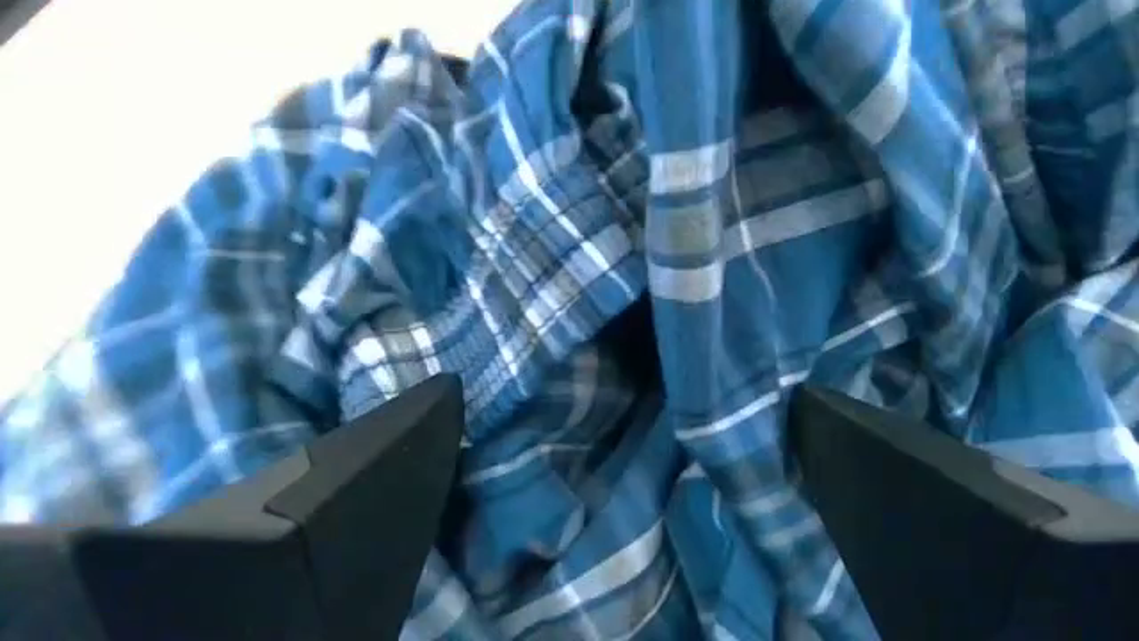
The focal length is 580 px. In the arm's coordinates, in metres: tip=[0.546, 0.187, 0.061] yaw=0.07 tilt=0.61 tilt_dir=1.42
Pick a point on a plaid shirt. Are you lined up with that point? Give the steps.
Plaid shirt: pixel (837, 170)
Going straight down, the gripper lands at: (626, 420)
Gap right in the image ≈ 0.032 m
Gap up in the image ≈ 0.040 m
Image right, in the arm's axes = (cos(yaw), sin(yaw)) = (cos(0.07), sin(0.07)) = (0.998, 0.070)
Image up, in the arm's axes = (-sin(yaw), cos(yaw)) = (-0.070, 0.998)
Move = gap right × image right + gap up × image up = 0.032 × (0.998, 0.070) + 0.040 × (-0.070, 0.998) = (0.029, 0.042) m
Target = tip + move = (0.546, 0.187) + (0.029, 0.042) = (0.575, 0.229) m
Distance to move = √(0.029² + 0.042²) = 0.051 m
Lined up (within 0.02 m)? 0.051 ≥ 0.02, so no
